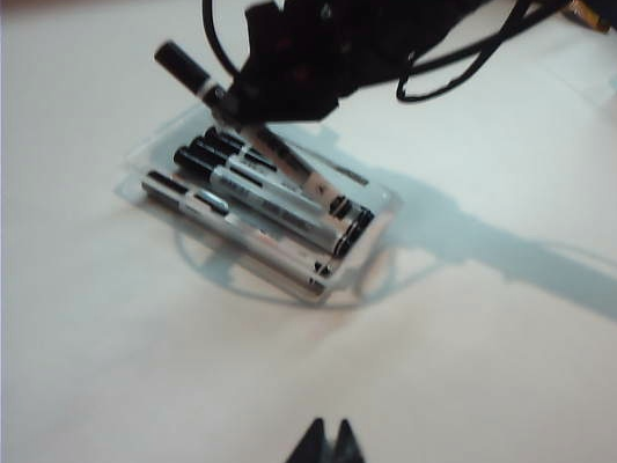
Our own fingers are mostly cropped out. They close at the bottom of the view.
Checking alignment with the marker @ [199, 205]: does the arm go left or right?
left
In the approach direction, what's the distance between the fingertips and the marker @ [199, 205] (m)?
0.251
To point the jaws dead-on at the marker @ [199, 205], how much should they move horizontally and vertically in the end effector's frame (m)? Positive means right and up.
[-0.114, -0.077]
